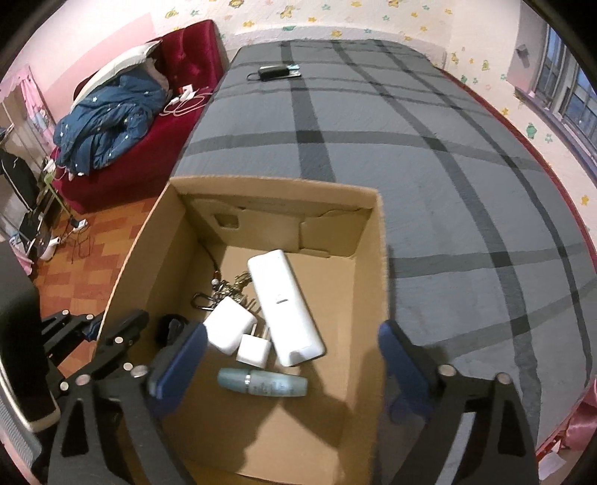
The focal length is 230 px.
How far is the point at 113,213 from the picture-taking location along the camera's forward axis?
1.16 m

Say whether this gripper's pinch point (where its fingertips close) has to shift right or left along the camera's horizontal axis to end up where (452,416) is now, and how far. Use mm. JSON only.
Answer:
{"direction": "right", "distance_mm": 47}

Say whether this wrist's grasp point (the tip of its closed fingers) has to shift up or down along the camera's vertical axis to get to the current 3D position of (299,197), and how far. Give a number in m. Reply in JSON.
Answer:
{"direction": "up", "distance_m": 0.093}

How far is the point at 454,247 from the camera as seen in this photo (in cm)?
28.7

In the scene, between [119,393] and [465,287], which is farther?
[465,287]

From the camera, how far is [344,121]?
46.6cm

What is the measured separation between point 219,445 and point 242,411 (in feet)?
0.18

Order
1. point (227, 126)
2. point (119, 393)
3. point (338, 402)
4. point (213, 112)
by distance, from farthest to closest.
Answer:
point (213, 112) → point (227, 126) → point (338, 402) → point (119, 393)

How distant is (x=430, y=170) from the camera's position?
0.37 meters

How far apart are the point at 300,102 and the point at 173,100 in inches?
40.95

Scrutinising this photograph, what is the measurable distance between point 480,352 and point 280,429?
0.26 meters

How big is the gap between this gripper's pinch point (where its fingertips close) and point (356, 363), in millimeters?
110

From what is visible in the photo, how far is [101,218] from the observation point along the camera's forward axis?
1153 mm

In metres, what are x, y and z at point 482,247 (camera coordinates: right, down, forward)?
(0.307, -0.017, 0.284)

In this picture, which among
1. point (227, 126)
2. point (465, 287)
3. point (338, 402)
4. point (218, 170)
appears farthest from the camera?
point (227, 126)

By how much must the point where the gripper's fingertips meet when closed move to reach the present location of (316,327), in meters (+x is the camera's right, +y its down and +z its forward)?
(0.023, 0.040, 0.117)

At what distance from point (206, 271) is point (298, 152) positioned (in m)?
0.28

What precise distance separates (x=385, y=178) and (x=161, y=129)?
1107 millimetres

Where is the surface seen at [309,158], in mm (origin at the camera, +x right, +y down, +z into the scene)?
(28, -181, 388)

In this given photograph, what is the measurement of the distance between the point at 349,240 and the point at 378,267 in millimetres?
99

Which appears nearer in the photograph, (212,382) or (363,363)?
(363,363)

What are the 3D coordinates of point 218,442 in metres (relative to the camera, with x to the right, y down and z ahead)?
(-0.082, 0.200, 0.180)

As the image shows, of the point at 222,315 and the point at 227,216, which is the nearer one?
the point at 222,315

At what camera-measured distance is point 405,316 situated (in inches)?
9.60

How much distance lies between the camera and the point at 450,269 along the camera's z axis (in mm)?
270

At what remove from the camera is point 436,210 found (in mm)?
322

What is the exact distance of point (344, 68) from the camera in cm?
71.7
